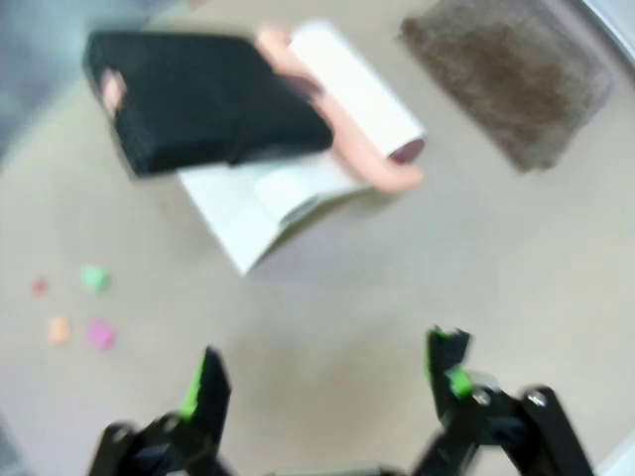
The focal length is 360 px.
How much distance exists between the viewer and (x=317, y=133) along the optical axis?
144mm

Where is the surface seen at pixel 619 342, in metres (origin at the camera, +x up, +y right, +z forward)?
(-0.077, 0.264, 0.237)

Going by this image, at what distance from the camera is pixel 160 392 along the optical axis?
243 millimetres

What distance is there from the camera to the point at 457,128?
24.9cm

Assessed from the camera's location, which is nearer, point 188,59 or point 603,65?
point 188,59

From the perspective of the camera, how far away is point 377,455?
0.238 meters

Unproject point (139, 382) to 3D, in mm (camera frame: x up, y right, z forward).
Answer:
(-99, -145, 244)

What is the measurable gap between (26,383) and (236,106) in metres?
0.336

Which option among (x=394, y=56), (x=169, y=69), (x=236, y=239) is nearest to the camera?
(x=169, y=69)

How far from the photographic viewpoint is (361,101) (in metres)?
0.185

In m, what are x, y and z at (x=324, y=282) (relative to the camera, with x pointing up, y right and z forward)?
(-0.018, 0.001, 0.245)

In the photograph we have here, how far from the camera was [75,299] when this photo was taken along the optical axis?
24.9 cm

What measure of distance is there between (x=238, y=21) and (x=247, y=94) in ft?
0.651

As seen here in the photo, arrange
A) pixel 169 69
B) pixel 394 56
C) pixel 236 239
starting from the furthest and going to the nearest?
1. pixel 394 56
2. pixel 236 239
3. pixel 169 69

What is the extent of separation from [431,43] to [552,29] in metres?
0.146

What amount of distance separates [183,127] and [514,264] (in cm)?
23.8

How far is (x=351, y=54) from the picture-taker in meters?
0.191

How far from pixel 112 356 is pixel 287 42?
10.30 inches

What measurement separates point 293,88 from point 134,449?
153mm

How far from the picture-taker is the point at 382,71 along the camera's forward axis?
253 millimetres

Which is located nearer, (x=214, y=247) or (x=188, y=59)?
(x=188, y=59)

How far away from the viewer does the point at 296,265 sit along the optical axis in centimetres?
24.6

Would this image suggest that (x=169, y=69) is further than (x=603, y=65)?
No
